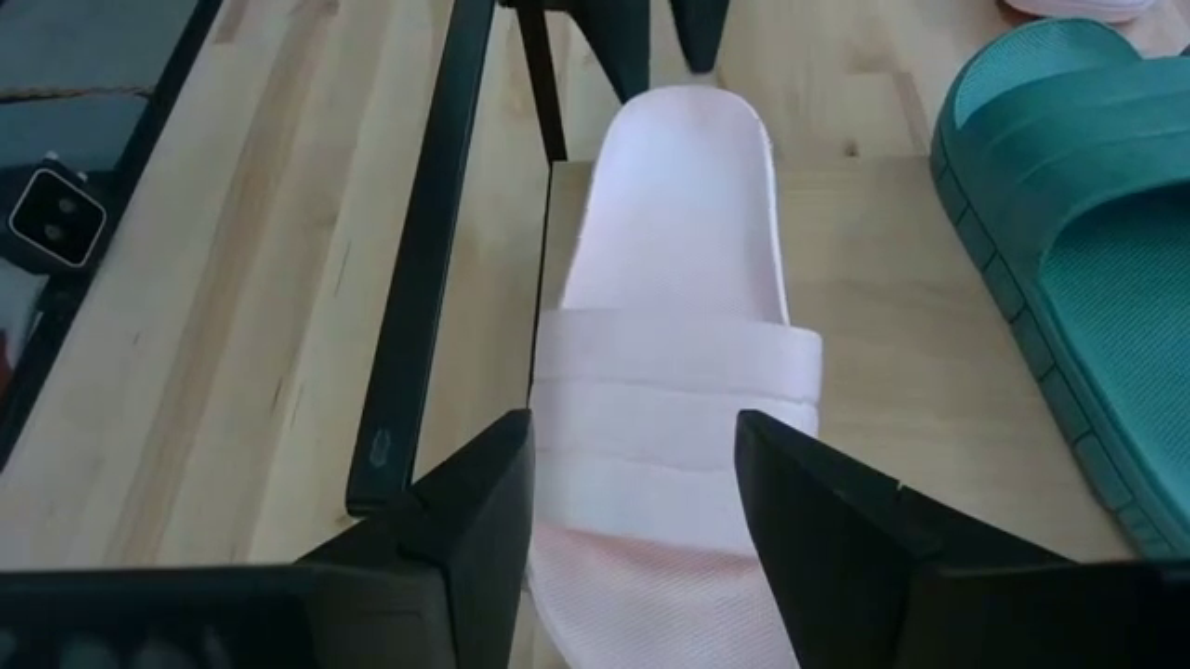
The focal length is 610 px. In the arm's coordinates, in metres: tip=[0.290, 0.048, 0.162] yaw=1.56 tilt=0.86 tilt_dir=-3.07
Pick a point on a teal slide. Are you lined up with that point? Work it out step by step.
Teal slide: pixel (1060, 160)
Where the gripper would land, going straight down: (653, 511)
Error right in the image ≈ 0.149 m
Error up in the image ≈ 0.118 m
Image right, in the arm's axes = (cos(yaw), sin(yaw)) = (cos(1.56), sin(1.56)) = (0.011, 1.000)
Image up, in the arm's axes = (-sin(yaw), cos(yaw)) = (-1.000, 0.011)
Move = error right × image right + error up × image up = 0.149 × (0.011, 1.000) + 0.118 × (-1.000, 0.011) = (-0.116, 0.150) m
Target = tip + move = (0.290, 0.048) + (-0.116, 0.150) = (0.174, 0.198) m
Length of the move = √((-0.116)² + 0.150²) = 0.190 m
Lined up (within 0.02 m)? 0.190 ≥ 0.02, so no
